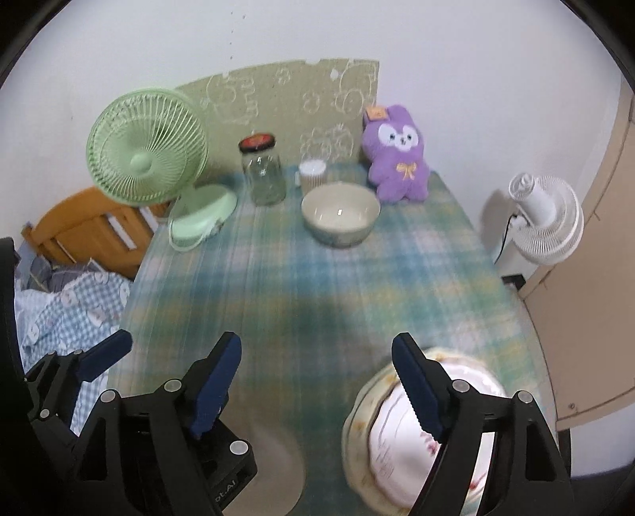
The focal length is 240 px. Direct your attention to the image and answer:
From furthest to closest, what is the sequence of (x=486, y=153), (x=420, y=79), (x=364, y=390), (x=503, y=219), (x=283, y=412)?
(x=503, y=219)
(x=486, y=153)
(x=420, y=79)
(x=283, y=412)
(x=364, y=390)

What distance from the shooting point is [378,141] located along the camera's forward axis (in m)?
0.44

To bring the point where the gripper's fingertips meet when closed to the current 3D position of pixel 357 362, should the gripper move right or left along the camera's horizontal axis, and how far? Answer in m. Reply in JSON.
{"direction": "right", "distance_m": 0.053}

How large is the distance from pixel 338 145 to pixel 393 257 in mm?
318

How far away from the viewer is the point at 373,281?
0.38 m

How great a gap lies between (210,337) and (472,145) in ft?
2.51

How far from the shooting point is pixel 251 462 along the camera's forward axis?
0.07 metres

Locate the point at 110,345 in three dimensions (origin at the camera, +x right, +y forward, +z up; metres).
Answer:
(-0.139, 0.117, -0.050)

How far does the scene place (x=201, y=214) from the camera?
18.66 inches

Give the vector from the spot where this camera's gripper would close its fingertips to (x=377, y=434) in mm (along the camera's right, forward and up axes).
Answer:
(61, 74, -129)

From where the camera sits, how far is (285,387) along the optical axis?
0.29 metres

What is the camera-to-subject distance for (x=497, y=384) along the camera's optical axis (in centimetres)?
21.0

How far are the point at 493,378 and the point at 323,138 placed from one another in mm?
570

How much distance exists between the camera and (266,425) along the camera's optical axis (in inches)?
10.13

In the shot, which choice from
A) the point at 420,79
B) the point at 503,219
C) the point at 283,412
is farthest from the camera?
the point at 503,219

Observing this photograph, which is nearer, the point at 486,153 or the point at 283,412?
the point at 283,412

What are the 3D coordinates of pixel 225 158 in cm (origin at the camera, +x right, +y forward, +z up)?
(-22.5, 53.6, 28.3)

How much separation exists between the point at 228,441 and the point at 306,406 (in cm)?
22.7

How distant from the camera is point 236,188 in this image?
552 mm

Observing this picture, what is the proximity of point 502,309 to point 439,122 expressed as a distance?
0.46m

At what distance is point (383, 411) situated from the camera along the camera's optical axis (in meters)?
0.22

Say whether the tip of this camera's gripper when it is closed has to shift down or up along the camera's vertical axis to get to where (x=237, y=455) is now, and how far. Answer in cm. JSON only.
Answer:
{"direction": "down", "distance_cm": 2.8}

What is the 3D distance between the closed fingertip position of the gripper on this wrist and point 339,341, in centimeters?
20.2

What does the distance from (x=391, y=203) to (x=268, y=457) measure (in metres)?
0.50

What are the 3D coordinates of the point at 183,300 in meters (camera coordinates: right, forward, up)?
(-0.226, 0.373, -0.049)

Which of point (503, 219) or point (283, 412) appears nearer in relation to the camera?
point (283, 412)
